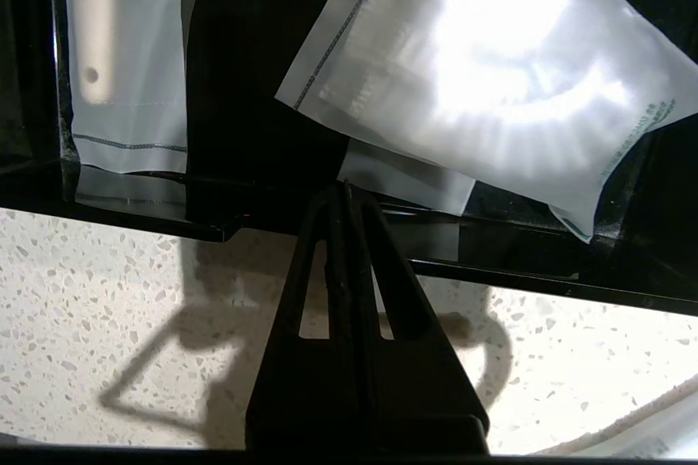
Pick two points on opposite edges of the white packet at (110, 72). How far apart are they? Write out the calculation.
Physical size ≈ 3.9 cm
Edge pixels: (70, 74), (184, 70)
Size in the image = sqrt((184 - 70)^2 + (74 - 70)^2) = 114 px
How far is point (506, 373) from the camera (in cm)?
16.8
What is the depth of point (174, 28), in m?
0.146
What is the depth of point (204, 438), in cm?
19.4
